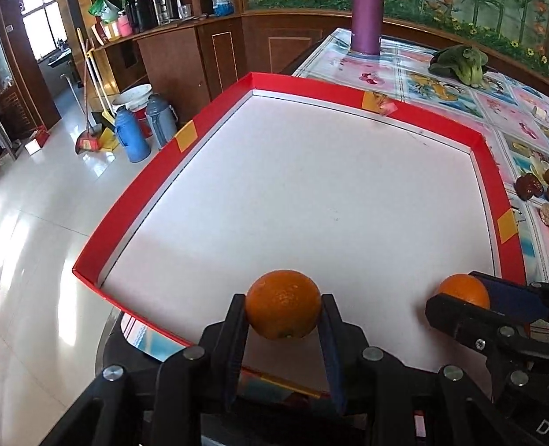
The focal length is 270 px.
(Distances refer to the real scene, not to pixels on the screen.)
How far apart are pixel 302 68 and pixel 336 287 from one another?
12.95 inches

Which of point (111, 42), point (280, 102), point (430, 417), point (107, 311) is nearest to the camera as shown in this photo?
point (430, 417)

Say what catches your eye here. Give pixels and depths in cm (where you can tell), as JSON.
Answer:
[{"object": "red-rimmed tray", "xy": [214, 119], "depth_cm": 23.1}, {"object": "purple flask", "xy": [367, 4]}, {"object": "orange", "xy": [283, 315], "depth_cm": 10.0}, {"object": "leafy green vegetable", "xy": [463, 64], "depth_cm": 34.3}]

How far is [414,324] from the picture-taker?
12.7 cm

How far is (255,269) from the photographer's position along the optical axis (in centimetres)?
15.2

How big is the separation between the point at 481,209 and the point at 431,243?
7.7cm

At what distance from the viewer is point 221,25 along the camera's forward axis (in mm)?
1107

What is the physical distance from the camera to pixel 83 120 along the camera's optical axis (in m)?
2.19

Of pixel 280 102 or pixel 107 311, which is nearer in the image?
pixel 280 102

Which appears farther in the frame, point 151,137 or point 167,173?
point 151,137

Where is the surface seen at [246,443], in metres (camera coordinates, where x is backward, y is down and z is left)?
(-0.097, 0.104, 0.014)

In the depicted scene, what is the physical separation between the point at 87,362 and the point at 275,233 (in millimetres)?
1116

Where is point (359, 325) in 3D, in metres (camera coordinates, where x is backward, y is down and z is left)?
(-0.130, 0.053, -0.044)

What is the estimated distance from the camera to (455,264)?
149 mm

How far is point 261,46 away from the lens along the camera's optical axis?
1.23 meters

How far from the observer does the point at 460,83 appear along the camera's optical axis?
14.72 inches

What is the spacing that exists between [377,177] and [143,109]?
5.354 feet

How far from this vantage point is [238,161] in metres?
0.21
